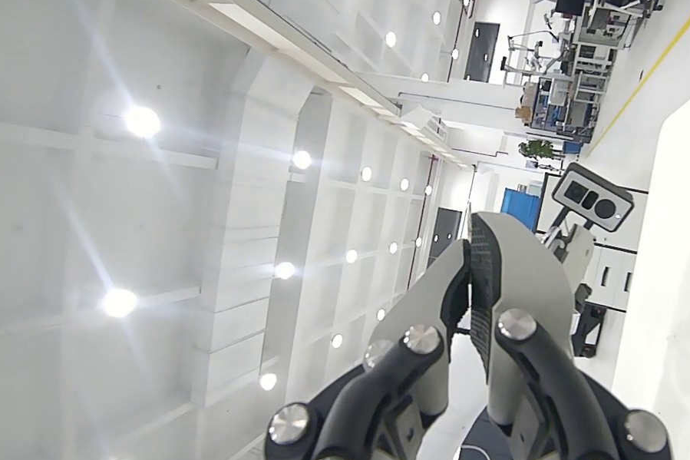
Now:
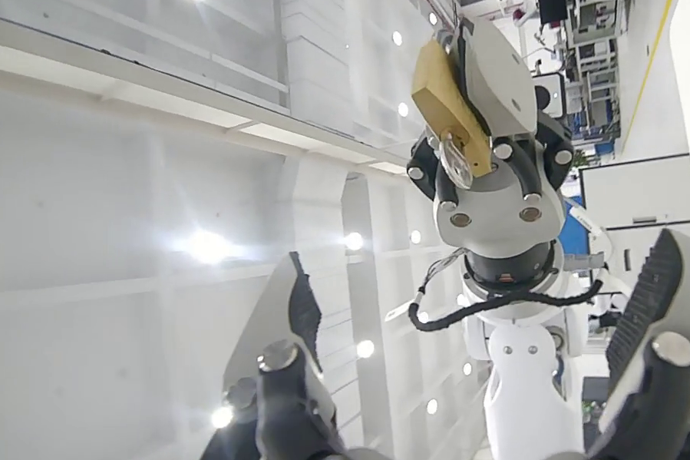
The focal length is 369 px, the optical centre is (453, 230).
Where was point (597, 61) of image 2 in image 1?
[593, 63]
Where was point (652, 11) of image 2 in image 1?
[658, 38]
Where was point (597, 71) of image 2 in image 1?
[590, 73]
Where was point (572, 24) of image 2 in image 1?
[583, 21]
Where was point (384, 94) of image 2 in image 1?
[375, 16]
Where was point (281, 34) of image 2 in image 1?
out of view
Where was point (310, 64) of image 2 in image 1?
out of view
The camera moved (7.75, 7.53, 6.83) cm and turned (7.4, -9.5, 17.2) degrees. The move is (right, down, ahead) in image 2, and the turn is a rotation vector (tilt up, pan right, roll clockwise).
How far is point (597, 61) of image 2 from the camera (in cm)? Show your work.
Match in image 1: (593, 63)
Lens distortion: small
Corrected for the turn = (593, 63) rotated by (-7.4, 9.5, -17.2) degrees = (606, 65)
Disparity in x = 606 - 597 = 9 px, too small to triangulate
Estimated depth ≈ 576.5 cm
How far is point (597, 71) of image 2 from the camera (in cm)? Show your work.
Match in image 1: (590, 73)
Lens distortion: small
Corrected for the turn = (590, 73) rotated by (-7.4, 9.5, -17.2) degrees = (606, 75)
Disparity in x = 606 - 597 = 9 px, too small to triangulate
Estimated depth ≈ 585.5 cm
